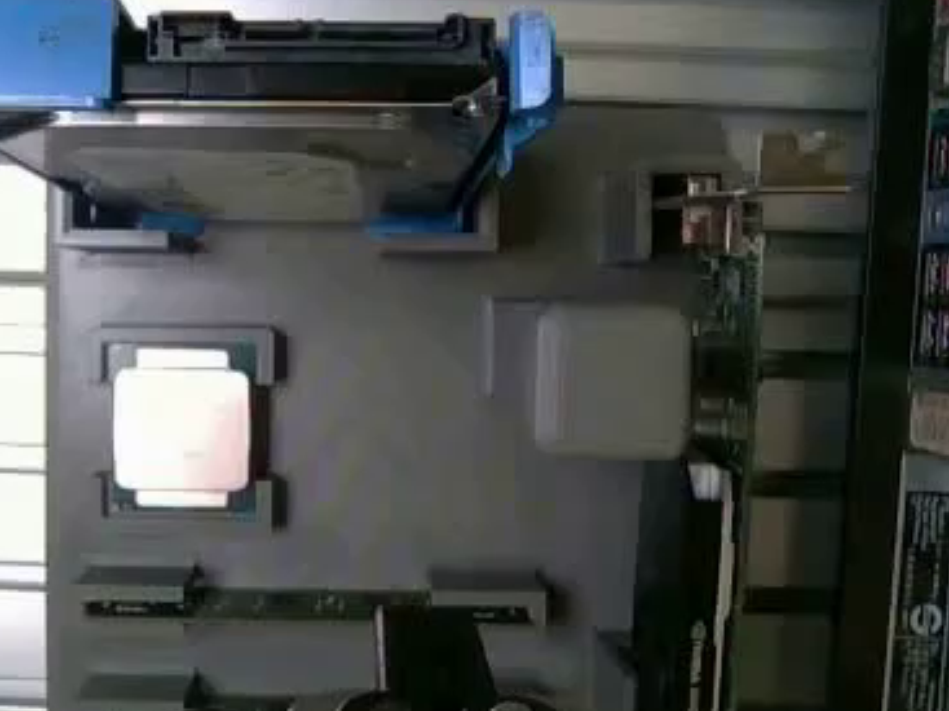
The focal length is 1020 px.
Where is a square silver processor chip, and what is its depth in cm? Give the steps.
Location: (179, 414)
Edge pixels: (115, 436), (249, 436)
Size in pixels = 249 − 115 = 134 px
Actual size ≈ 4.2 cm
Depth = focal length × actual size / size in pixels = 1020 × 4.2 / 134 = 32.0 cm
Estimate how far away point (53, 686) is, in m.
0.335
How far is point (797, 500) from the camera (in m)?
0.334
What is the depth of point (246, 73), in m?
0.176
